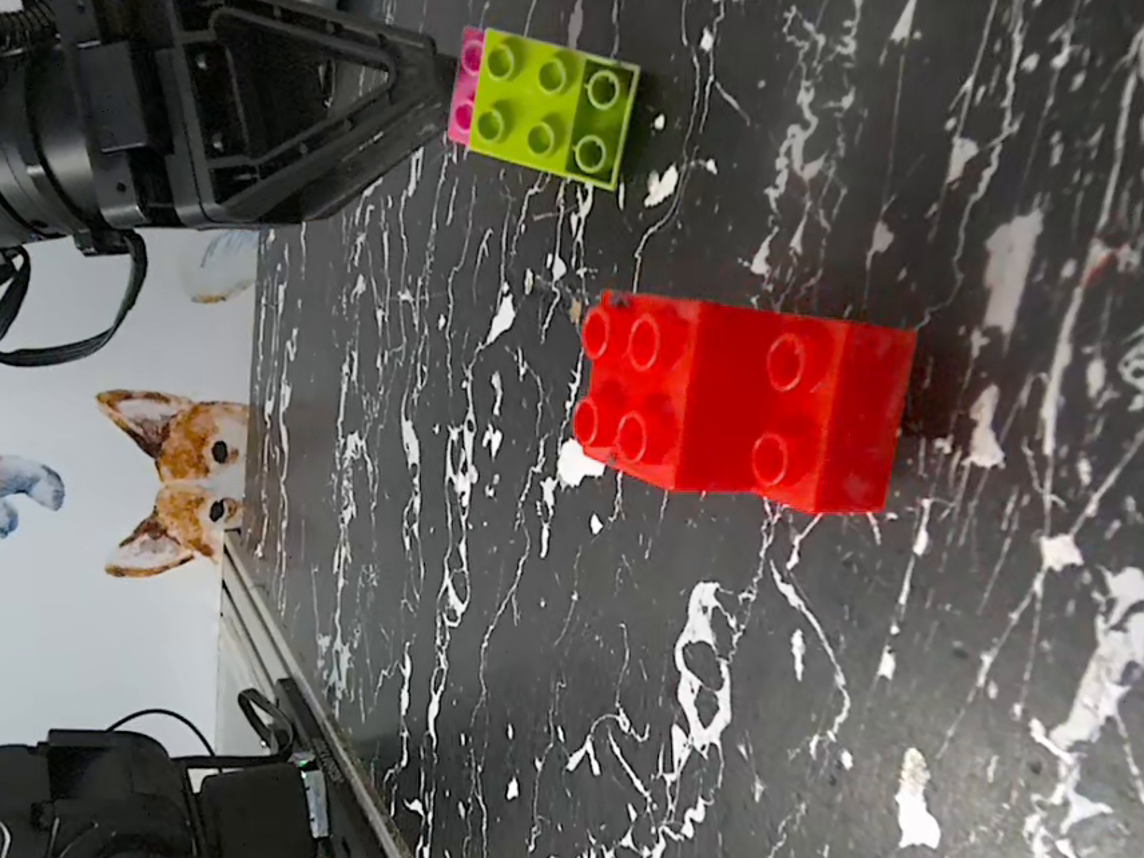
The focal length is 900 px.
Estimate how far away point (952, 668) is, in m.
0.179
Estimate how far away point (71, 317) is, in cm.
64.4
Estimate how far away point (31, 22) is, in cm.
26.4
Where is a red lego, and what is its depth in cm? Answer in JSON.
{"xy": [734, 401], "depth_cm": 16.1}
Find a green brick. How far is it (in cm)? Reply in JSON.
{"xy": [556, 95], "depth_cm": 25.7}
